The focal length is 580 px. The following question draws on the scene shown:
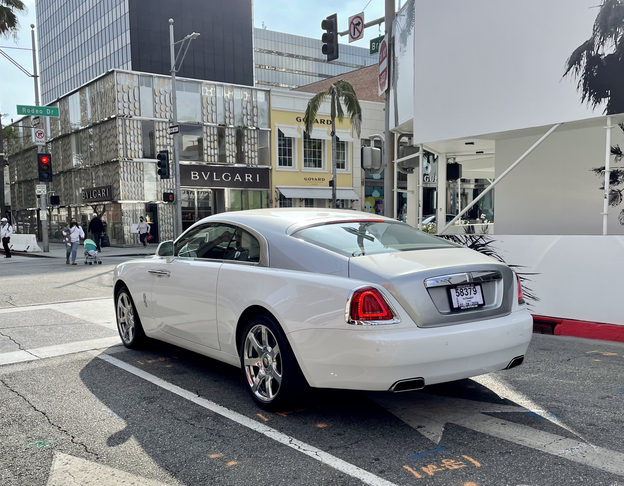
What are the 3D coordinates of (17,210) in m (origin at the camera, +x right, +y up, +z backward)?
(-24.65, 2.70, -48.89)

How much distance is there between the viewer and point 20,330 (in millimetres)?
7900

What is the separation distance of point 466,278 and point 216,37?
6884 centimetres

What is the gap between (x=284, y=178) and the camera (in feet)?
122

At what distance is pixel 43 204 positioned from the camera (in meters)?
26.5

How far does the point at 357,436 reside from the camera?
3959 millimetres

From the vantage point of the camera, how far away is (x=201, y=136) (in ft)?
112

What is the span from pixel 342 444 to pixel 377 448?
0.76 feet

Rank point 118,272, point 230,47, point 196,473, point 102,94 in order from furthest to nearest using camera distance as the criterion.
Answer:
point 230,47 → point 102,94 → point 118,272 → point 196,473

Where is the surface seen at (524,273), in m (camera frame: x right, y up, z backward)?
(2.93, -0.42, -8.05)

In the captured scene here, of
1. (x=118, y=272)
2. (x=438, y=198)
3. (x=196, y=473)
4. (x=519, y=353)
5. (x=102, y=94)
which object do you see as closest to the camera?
(x=196, y=473)

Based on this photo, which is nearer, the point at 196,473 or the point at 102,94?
the point at 196,473

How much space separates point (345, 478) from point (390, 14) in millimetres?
10045

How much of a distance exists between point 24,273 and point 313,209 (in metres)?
13.8

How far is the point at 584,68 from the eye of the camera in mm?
7576

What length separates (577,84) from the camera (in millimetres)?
7662

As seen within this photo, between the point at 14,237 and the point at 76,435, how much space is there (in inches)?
1088

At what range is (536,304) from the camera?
790 centimetres

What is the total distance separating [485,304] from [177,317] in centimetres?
285

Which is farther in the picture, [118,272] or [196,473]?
[118,272]

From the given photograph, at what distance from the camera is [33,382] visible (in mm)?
5424

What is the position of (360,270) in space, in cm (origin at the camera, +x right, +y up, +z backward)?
(33, -19, -396)

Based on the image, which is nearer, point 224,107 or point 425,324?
point 425,324
